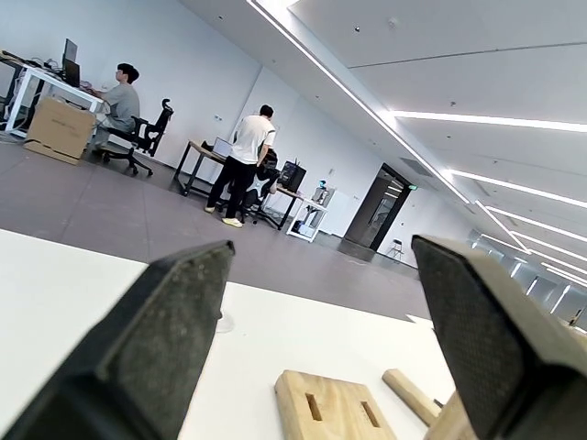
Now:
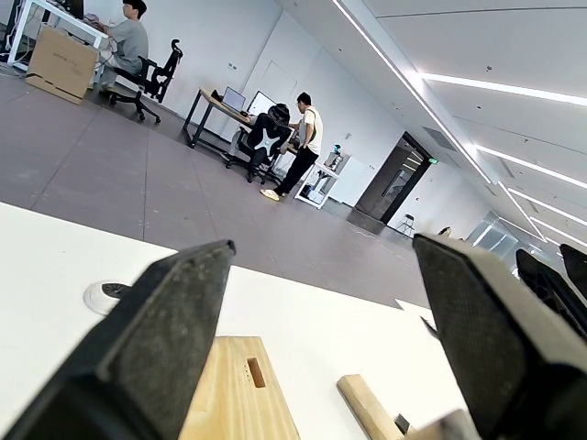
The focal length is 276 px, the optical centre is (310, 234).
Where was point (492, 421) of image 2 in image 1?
on the gripper
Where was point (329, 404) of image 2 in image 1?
[378, 394]
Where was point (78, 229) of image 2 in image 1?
hidden
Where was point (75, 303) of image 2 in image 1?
hidden
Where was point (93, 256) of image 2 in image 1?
hidden
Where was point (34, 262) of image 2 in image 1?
hidden
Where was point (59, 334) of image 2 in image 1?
hidden
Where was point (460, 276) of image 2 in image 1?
on the gripper
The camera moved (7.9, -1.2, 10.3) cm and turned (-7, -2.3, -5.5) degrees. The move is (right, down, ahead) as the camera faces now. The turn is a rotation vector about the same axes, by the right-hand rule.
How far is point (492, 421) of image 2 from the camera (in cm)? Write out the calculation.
Match in image 1: it moves with the camera, so can't triangulate
Depth by eye ≈ 5.8 cm
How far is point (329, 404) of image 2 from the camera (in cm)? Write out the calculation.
Match in image 1: (378, 394)
Lens distortion: small
Corrected for the turn = (378, 394) rotated by (7, 2.3, 5.5) degrees = (372, 359)
Parallax in y = 359 - 404 = -45 px
Pixels from centre = 359 - 234 = 125 px
Depth = (focal length × move down - pixels from centre × move ahead) / parallax = (276 × (-1.2) - 125 × 10.3) / (-45) = (-331.2 - 1287.5) / (-45) = -1618.7 / (-45) = 36.0 cm
